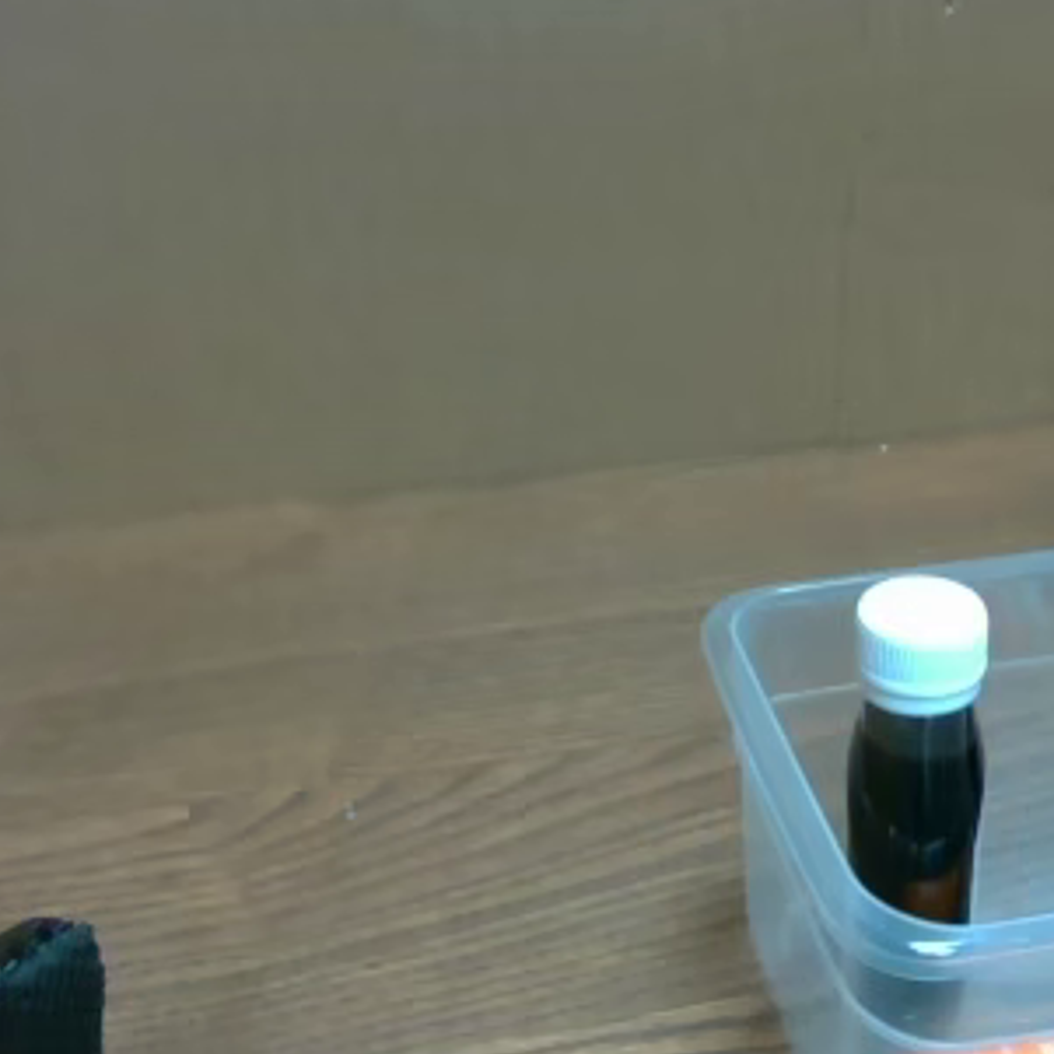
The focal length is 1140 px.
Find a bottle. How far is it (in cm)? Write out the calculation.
Position in the image: (922, 618)
Edges: (852, 747), (982, 750)
Span in pixels = √((982 - 852)² + (750 - 747)²) = 130 px
Real span ≈ 3.0 cm
Distance from the camera = focal length × real span / span in pixels = 1140 × 3.0 / 130 = 26.3 cm
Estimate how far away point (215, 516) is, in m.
0.59
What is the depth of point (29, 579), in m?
0.54
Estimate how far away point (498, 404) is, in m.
0.60
